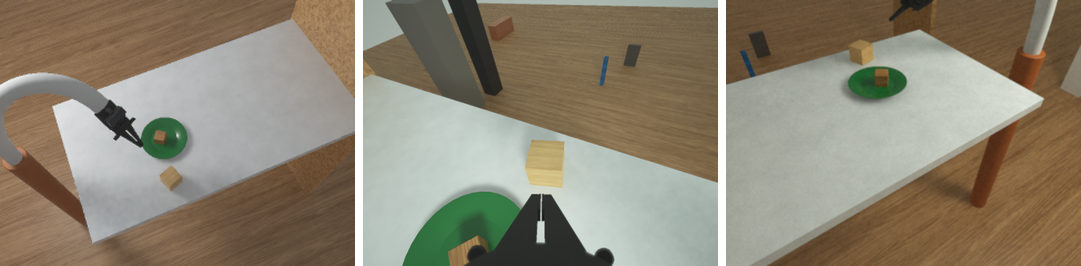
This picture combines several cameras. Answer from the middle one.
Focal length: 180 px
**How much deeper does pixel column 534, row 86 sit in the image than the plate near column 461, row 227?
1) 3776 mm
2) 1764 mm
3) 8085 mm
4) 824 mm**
2

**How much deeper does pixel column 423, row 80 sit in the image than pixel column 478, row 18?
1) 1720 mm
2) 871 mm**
2

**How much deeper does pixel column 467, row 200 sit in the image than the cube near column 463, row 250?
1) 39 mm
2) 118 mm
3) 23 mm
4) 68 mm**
4

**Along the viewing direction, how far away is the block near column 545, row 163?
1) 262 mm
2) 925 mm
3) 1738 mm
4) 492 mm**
1

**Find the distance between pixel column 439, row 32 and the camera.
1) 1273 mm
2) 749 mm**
1

